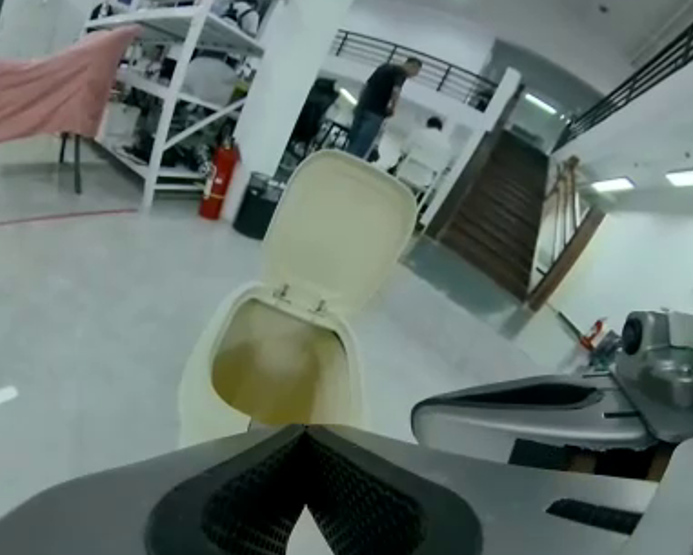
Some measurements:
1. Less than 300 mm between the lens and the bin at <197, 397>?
yep
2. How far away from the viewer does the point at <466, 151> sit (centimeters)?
I'd estimate 263.4 cm.
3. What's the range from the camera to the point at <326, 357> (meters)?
0.471 m from the camera.
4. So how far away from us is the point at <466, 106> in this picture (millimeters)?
Somewhere near 5371 mm.
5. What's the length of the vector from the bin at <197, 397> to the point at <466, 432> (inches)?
About 8.9 in.
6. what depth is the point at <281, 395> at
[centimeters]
That's 52.1 cm.
